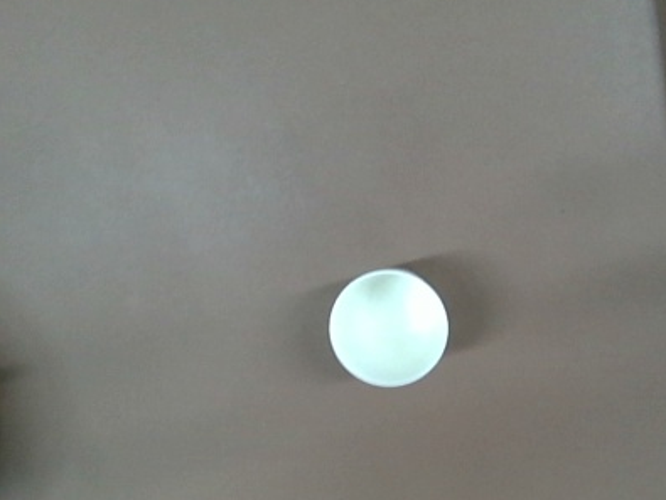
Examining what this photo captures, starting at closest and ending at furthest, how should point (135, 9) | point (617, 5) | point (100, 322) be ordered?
point (617, 5) → point (135, 9) → point (100, 322)

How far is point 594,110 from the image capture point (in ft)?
1.52

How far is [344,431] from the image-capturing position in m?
0.52

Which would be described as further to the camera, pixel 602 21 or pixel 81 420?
pixel 81 420

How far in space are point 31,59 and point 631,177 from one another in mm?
452

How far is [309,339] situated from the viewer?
0.52 m

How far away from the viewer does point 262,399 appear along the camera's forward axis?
53.0cm

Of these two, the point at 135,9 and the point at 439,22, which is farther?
the point at 135,9

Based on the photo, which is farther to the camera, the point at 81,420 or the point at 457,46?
the point at 81,420

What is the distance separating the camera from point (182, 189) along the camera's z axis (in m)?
0.52

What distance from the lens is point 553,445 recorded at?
49.8 centimetres

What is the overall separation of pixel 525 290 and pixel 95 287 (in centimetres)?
33.7

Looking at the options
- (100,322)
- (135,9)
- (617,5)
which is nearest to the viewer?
(617,5)

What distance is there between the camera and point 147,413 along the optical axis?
0.55 m

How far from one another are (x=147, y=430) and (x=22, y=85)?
28.2 centimetres

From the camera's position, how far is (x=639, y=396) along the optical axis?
1.585 ft

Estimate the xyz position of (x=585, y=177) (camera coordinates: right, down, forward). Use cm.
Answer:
(18.6, -5.4, 47.0)

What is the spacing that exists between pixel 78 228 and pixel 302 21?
234 mm

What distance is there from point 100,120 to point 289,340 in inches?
8.56

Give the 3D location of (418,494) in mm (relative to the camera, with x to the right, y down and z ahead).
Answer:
(71, 202, 521)

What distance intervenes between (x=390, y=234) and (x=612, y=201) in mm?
168

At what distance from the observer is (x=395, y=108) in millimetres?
485

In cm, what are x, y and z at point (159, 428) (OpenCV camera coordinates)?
(-14.2, 14.8, 54.6)
